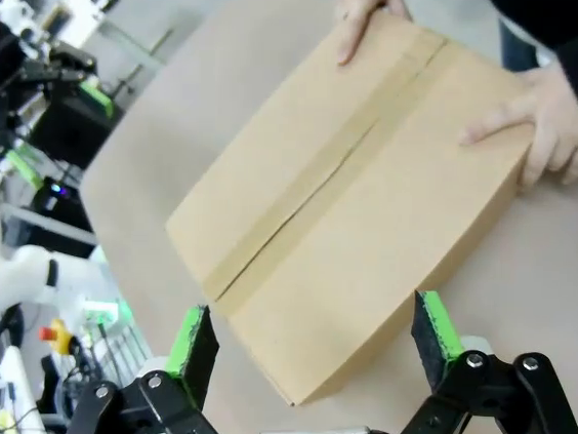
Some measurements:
Say whether the spot at [2, 62] sits closer to the lens than the spot at [211, 77] does.
A: Yes B: No

A: Yes

From the camera's viewpoint, is the spot at [438, 11] closer in than the spot at [40, 350]?
A: No B: Yes

B: Yes

depth of the spot at [270, 57]
A: 567 mm B: 898 mm C: 1424 mm

A: 567 mm

